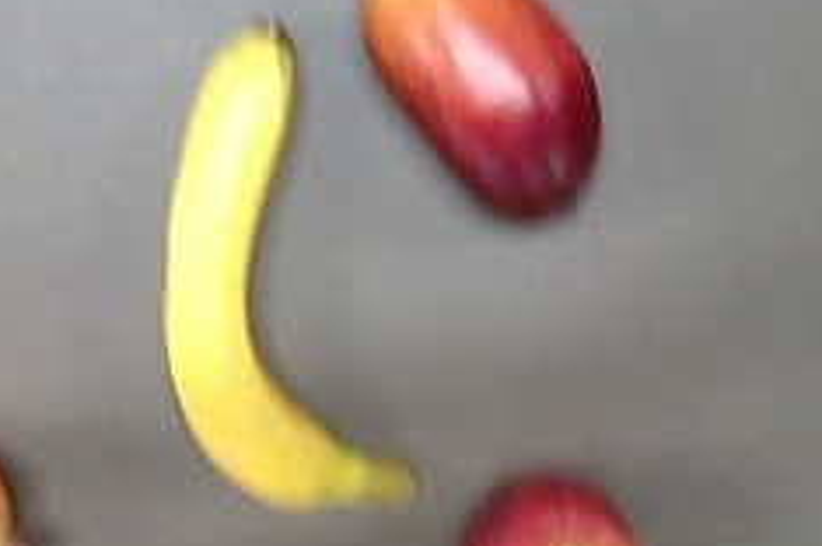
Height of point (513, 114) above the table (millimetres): 54
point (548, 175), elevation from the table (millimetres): 48
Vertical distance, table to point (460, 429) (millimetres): 0
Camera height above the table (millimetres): 535
